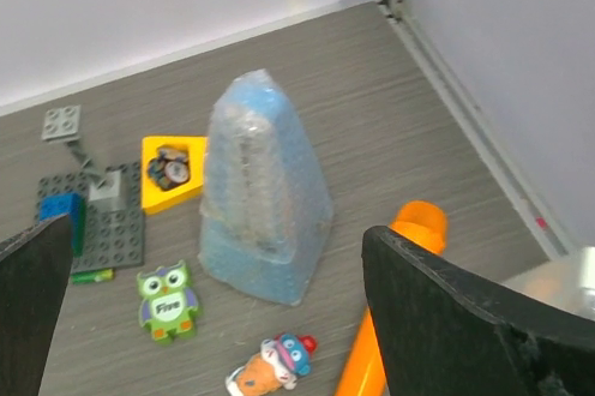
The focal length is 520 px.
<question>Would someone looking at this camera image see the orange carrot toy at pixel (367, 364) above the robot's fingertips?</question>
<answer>no</answer>
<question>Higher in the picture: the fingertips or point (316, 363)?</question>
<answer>the fingertips</answer>
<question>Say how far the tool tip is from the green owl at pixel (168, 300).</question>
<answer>34.5 cm</answer>
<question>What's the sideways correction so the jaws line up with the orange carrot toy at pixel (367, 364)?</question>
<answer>11.3 cm right</answer>
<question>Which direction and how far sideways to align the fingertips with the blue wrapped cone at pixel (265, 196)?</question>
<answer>3.1 cm right</answer>
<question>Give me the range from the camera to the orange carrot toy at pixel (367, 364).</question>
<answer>40.0 cm</answer>
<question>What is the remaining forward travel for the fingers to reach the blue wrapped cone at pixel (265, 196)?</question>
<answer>14.0 cm</answer>
